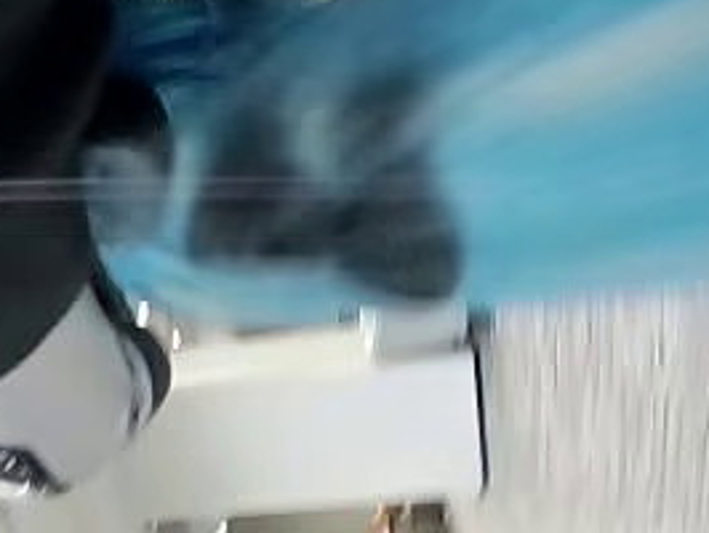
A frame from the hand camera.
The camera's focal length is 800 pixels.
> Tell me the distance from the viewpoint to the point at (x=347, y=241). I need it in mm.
98
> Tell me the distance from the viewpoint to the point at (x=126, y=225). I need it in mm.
91
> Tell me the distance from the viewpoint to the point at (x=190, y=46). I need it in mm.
92
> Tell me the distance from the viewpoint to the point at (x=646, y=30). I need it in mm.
87
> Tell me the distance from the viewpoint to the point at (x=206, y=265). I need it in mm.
98
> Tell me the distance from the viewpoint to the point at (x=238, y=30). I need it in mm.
93
